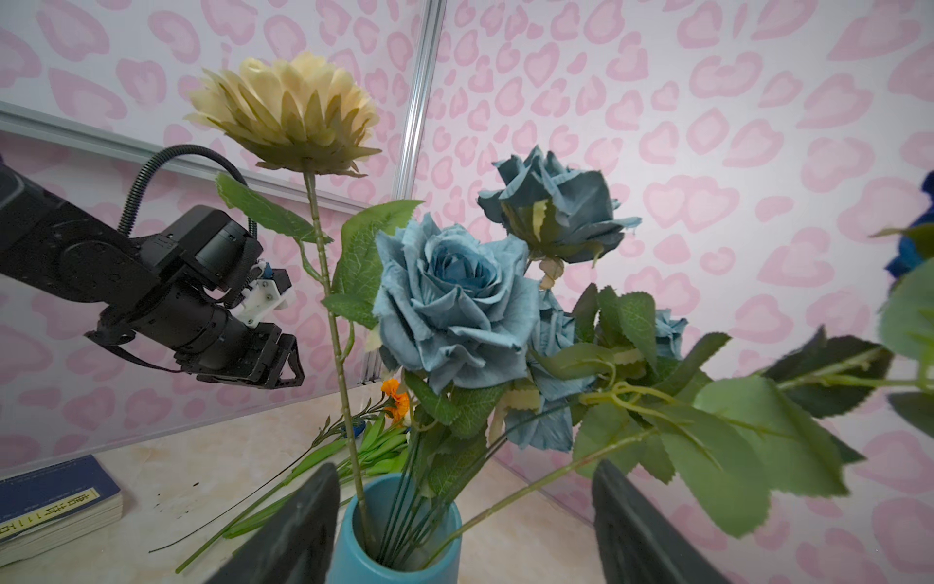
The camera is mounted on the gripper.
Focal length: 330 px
With a dark bar growing down from the image's top, would the cream sunflower stay uncovered longer than the blue vase?
no
Sliding the camera sideways to get the cream sunflower out of the shot quickest, which way should it move, left or right?
right
Suppose the cream sunflower gets bumped leftward in the photo. Does that move it toward the centre?
no
